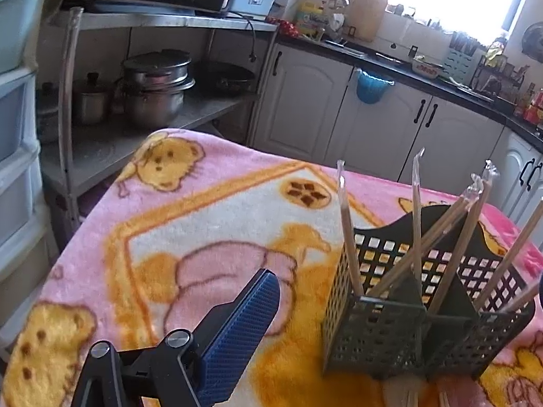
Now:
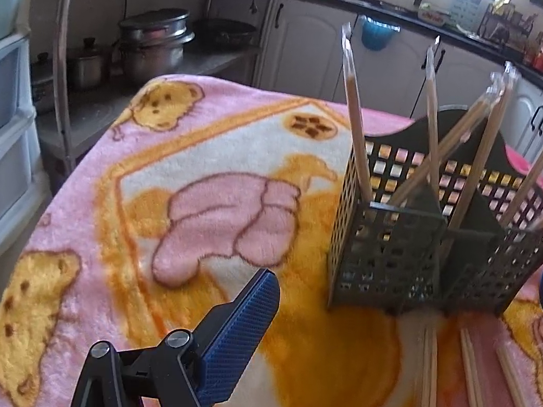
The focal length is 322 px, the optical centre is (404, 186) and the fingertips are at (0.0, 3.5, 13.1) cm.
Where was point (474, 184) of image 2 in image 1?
[454, 270]
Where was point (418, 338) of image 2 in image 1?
[401, 400]
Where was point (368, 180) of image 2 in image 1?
[358, 273]
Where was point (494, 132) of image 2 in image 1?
[473, 224]
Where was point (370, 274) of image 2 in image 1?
[360, 349]
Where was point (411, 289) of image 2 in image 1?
[396, 359]
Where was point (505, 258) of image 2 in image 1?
[479, 335]
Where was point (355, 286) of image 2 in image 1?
[347, 356]
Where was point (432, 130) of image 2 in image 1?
[416, 225]
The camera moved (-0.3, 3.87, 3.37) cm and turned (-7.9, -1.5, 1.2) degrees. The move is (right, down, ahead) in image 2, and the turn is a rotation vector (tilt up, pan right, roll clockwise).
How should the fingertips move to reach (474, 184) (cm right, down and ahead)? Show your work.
In image 1: (454, 270)
Lens distortion: too large to triangulate
Estimated depth ≈ 26.8 cm
Right of the camera ≈ 6.0 cm
Down from the camera ≈ -0.2 cm
Offset = (right, down, depth) − fingertips = (6.0, -0.2, 26.8) − (0.0, 3.5, 13.1) = (6.0, -3.7, 13.7) cm
Between the fingers? no
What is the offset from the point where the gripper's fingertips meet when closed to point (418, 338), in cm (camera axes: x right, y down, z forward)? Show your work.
In image 1: (401, 400)
Lens distortion: too large to triangulate
Estimated depth ≈ 24.3 cm
Right of the camera ≈ 1.2 cm
Down from the camera ≈ 12.4 cm
Offset = (right, down, depth) − fingertips = (1.2, 12.4, 24.3) − (0.0, 3.5, 13.1) = (1.2, 8.9, 11.2) cm
Between the fingers? no
